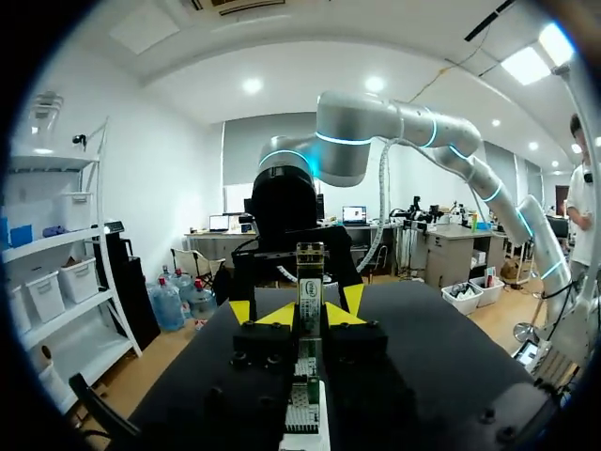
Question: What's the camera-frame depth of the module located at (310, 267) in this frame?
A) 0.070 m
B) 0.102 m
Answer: B)

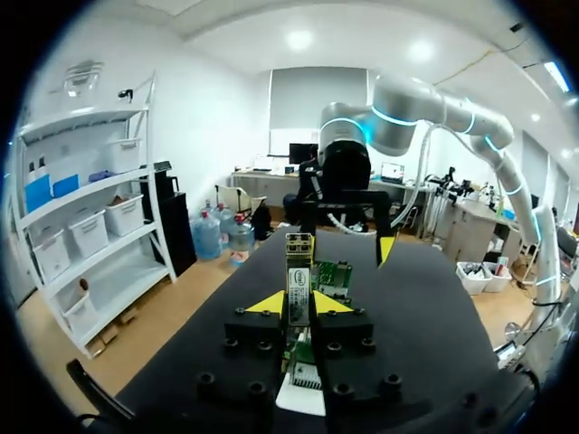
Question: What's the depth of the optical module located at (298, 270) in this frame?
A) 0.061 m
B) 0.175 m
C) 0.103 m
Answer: C)

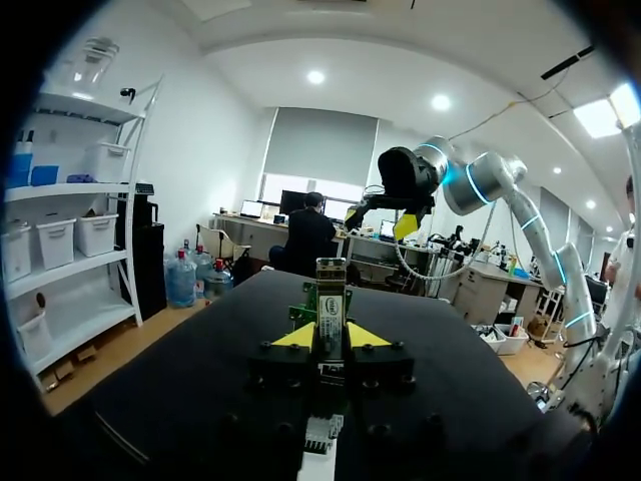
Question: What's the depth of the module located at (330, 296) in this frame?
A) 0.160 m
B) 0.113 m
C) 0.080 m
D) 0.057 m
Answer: B)

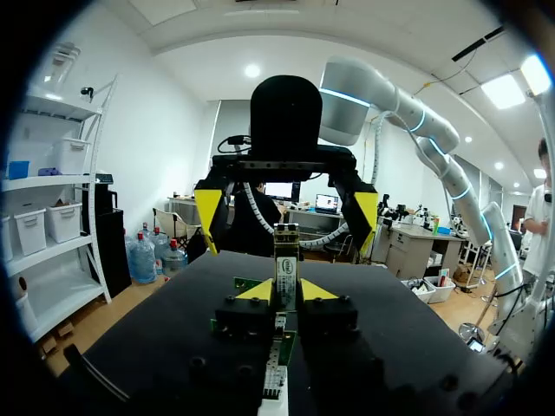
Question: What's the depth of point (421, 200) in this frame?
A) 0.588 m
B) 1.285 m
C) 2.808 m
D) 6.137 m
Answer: C)

